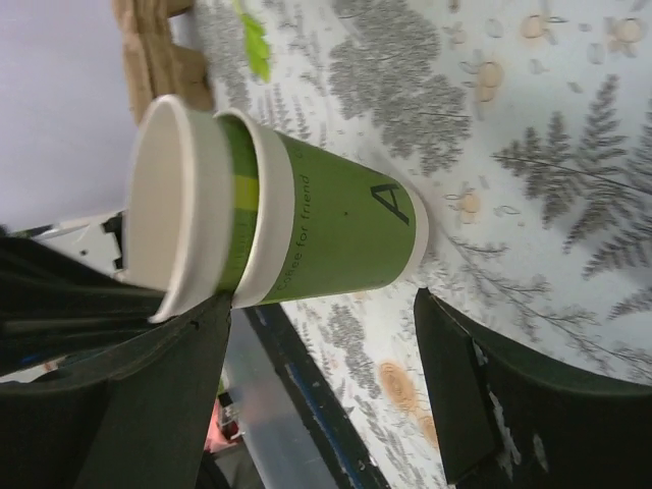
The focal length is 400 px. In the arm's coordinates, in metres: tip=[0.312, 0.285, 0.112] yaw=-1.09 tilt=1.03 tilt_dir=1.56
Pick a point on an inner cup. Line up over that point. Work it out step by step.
Inner cup: at (188, 204)
Spot straight below the gripper: (488, 239)
Error right in the picture ≈ -0.013 m
Error up in the picture ≈ 0.042 m
Picture right, in the arm's axes = (cos(yaw), sin(yaw)) = (cos(-1.09), sin(-1.09)) = (0.462, -0.887)
Picture up, in the arm's axes = (-sin(yaw), cos(yaw)) = (0.887, 0.462)
Move = error right * picture right + error up * picture up = -0.013 * (0.462, -0.887) + 0.042 * (0.887, 0.462) = (0.031, 0.031) m
Goal = tip + move = (0.312, 0.285) + (0.031, 0.031) = (0.343, 0.316) m
Distance to move = sqrt(0.031^2 + 0.031^2) = 0.044 m
Lined up to begin with (within 0.02 m)? 0.044 >= 0.02, so no
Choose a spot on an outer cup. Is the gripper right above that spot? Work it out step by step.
Outer cup: at (341, 229)
Spot straight below the gripper: (488, 239)
Error right in the picture ≈ -0.021 m
Error up in the picture ≈ 0.016 m
Picture right, in the arm's axes = (cos(yaw), sin(yaw)) = (cos(-1.09), sin(-1.09)) = (0.462, -0.887)
Picture up, in the arm's axes = (-sin(yaw), cos(yaw)) = (0.887, 0.462)
Move = error right * picture right + error up * picture up = -0.021 * (0.462, -0.887) + 0.016 * (0.887, 0.462) = (0.004, 0.026) m
Goal = tip + move = (0.312, 0.285) + (0.004, 0.026) = (0.316, 0.311) m
Distance to move = sqrt(0.004^2 + 0.026^2) = 0.026 m
Lined up (within 0.02 m)? 0.026 >= 0.02, so no
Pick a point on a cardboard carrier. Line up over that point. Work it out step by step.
Cardboard carrier: at (153, 51)
Spot straight below the gripper: (488, 239)
Error right in the picture ≈ -0.364 m
Error up in the picture ≈ 0.086 m
Picture right, in the arm's axes = (cos(yaw), sin(yaw)) = (cos(-1.09), sin(-1.09)) = (0.462, -0.887)
Picture up, in the arm's axes = (-sin(yaw), cos(yaw)) = (0.887, 0.462)
Move = error right * picture right + error up * picture up = -0.364 * (0.462, -0.887) + 0.086 * (0.887, 0.462) = (-0.092, 0.363) m
Goal = tip + move = (0.312, 0.285) + (-0.092, 0.363) = (0.220, 0.648) m
Distance to move = sqrt((-0.092)^2 + 0.363^2) = 0.374 m
Lined up to begin with (within 0.02 m)? 0.374 >= 0.02, so no
